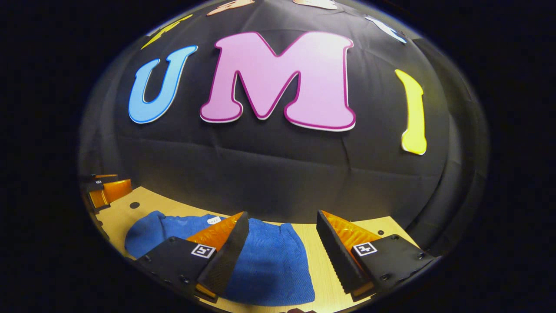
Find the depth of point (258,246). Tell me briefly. The range from the camera to point (258,246) is 10.7 in.
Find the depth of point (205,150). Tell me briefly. The range from the camera to point (205,150) is 12.3 in.
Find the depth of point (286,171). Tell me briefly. The range from the camera to point (286,171) is 12.6 in.
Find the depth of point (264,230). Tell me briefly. The range from the camera to point (264,230) is 13.6 in.
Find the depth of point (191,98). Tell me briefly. The range from the camera to point (191,98) is 10.5 in.
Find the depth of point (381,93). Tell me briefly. The range from the camera to point (381,93) is 9.1 in.
